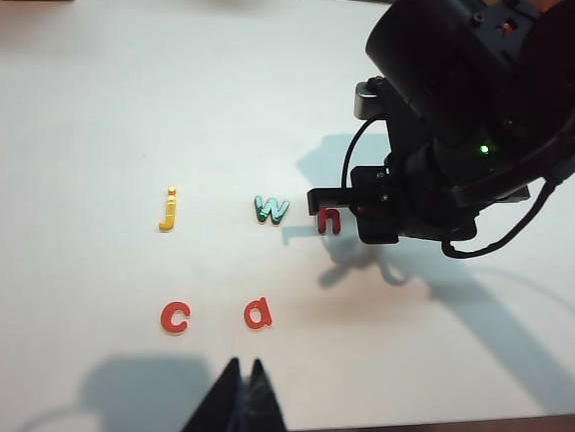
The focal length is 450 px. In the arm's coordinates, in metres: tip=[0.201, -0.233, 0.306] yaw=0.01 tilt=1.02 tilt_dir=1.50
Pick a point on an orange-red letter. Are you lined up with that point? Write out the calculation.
Orange-red letter: pixel (259, 305)
Spot straight below the gripper: (224, 429)
Gap right in the picture ≈ 0.020 m
Gap up in the picture ≈ 0.092 m
Picture right, in the arm's axes = (cos(yaw), sin(yaw)) = (cos(0.01), sin(0.01)) = (1.000, 0.010)
Picture up, in the arm's axes = (-sin(yaw), cos(yaw)) = (-0.010, 1.000)
Move = gap right × picture right + gap up × picture up = 0.020 × (1.000, 0.010) + 0.092 × (-0.010, 1.000) = (0.019, 0.092) m
Goal = tip + move = (0.201, -0.233) + (0.019, 0.092) = (0.220, -0.141) m
Distance to move = √(0.019² + 0.092²) = 0.094 m
Lined up (within 0.02 m)? 0.094 ≥ 0.02, so no
